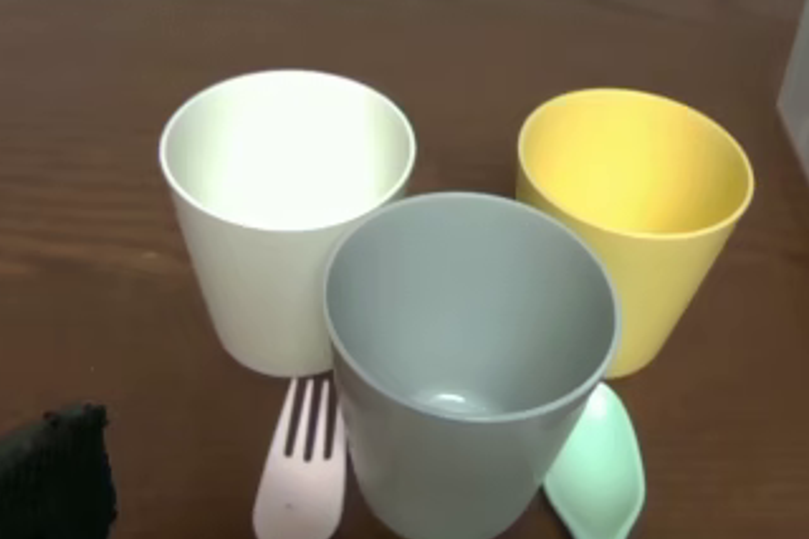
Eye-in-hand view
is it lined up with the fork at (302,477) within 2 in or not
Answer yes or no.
No

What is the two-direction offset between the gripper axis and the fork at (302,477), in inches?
Left: 2.3 in, down: 5.0 in

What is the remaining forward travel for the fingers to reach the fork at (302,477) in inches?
About 4.4 in

